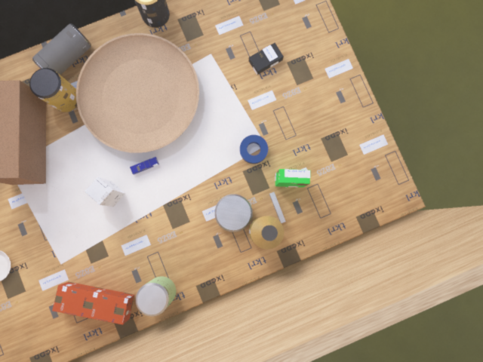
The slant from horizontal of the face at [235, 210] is 0°.
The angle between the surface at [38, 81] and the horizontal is 0°.
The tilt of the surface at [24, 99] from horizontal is 90°.
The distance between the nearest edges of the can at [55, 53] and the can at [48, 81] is 9 mm.
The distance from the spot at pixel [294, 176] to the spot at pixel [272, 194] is 94 mm.
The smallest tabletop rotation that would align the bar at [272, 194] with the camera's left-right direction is 69°.
